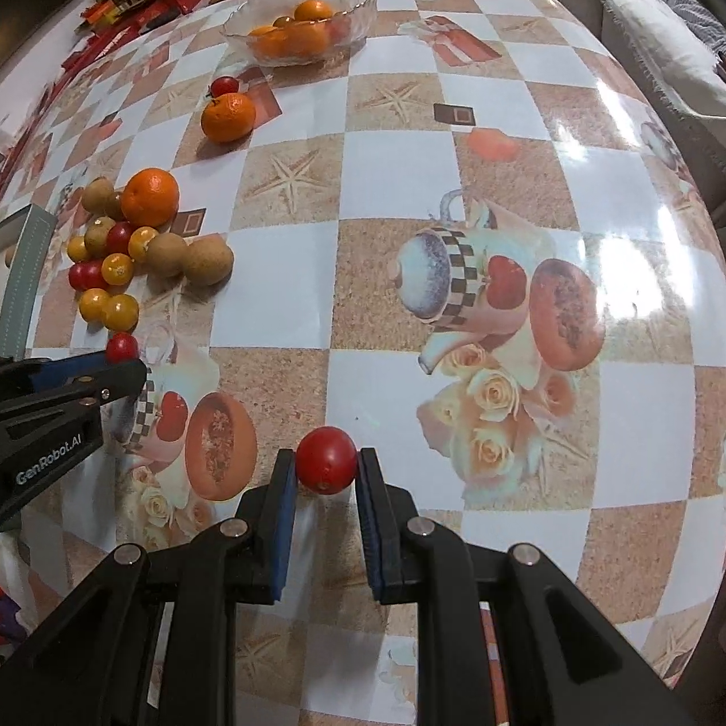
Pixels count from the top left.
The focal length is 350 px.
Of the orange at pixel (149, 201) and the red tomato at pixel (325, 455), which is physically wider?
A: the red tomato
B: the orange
B
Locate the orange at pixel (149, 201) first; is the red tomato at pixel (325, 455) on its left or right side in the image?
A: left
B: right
B
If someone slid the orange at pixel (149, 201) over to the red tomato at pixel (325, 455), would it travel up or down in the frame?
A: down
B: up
A
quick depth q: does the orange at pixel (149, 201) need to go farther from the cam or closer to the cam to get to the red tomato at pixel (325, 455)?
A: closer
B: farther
A
